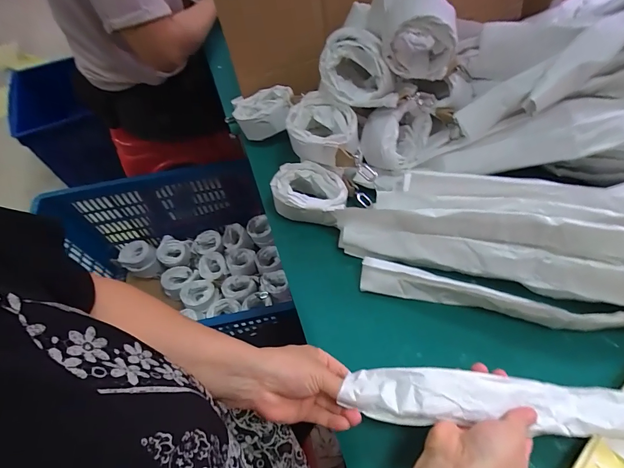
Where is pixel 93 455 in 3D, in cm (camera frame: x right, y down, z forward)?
(-11.7, 11.9, 19.0)

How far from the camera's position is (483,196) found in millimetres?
407

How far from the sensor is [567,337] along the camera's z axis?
398 millimetres

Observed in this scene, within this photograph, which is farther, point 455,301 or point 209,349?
point 455,301

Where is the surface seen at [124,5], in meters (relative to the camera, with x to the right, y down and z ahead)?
(-0.363, -0.443, 0.673)

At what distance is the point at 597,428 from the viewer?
0.323 metres

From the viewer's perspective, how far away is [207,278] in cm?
118.6

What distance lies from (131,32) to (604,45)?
788mm

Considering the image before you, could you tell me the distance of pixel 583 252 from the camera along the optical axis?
37.3 centimetres

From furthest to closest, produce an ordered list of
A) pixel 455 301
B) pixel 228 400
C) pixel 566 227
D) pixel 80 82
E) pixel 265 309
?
pixel 80 82 > pixel 265 309 > pixel 455 301 > pixel 566 227 > pixel 228 400

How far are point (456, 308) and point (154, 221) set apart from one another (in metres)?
1.082

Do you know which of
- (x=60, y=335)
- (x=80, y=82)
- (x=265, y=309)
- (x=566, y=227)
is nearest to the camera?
(x=60, y=335)

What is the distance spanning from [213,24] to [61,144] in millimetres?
960

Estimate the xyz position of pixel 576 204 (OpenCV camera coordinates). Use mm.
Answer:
(296, -33, 380)

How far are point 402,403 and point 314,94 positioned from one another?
0.417 m

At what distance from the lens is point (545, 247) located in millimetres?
390

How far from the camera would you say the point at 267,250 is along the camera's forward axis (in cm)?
121.7

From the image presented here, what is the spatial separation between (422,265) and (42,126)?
1.470m

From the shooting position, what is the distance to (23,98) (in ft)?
4.332

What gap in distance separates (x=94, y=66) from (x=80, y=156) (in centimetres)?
59.2

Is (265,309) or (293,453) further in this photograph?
(265,309)

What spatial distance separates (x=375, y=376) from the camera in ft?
1.152
